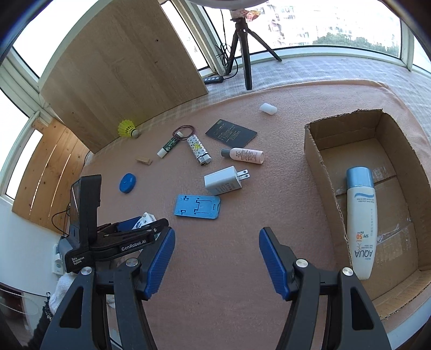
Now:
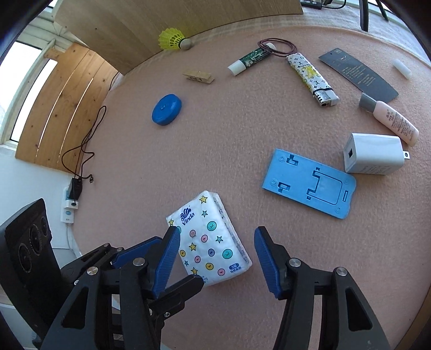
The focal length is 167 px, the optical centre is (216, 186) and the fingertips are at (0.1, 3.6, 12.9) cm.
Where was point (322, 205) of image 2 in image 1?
[202, 215]
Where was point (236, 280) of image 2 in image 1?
[171, 267]
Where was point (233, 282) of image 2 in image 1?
[170, 268]
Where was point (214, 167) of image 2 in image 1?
[154, 211]
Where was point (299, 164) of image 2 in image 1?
[189, 199]
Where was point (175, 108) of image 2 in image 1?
[132, 181]
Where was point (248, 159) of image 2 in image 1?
[168, 203]
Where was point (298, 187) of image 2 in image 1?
[189, 210]
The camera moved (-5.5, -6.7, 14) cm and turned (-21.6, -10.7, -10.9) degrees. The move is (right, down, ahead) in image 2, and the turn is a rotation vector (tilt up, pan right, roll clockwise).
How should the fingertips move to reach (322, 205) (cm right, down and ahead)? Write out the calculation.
In image 1: (202, 215)
Lens distortion: too large to triangulate
Depth by eye ≈ 11.0 cm
Right of the camera ≈ 8.2 cm
Down from the camera ≈ 1.5 cm
Offset = (right, down, depth) − fingertips = (8.2, 1.5, 11.0) − (0.1, 3.6, 12.9) = (8.1, -2.1, -1.9) cm
Between the fingers? no
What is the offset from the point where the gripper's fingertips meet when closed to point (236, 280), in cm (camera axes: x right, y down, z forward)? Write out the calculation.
In image 1: (171, 267)
Lens distortion: large, but it mostly cancels out here
With the camera's turn undone = (171, 267) rotated by (21.6, 10.7, 10.9) degrees = (199, 192)
Disparity in y = 192 − 280 = -88 px
Pixels from centre = 192 − 186 = 6 px
Depth = (focal length × move down − pixels from centre × move ahead) ÷ disparity = (167 × (-6.7) − 6 × 14) ÷ (-88) = (-1118.9 − 84) ÷ (-88) = -1202.9 ÷ (-88) = 13.7 cm
Right of the camera ≈ 1.9 cm
Down from the camera ≈ 8.7 cm
Offset = (right, down, depth) − fingertips = (1.9, 8.7, 13.7) − (0.1, 3.6, 12.9) = (1.8, 5.1, 0.8) cm
Between the fingers? no
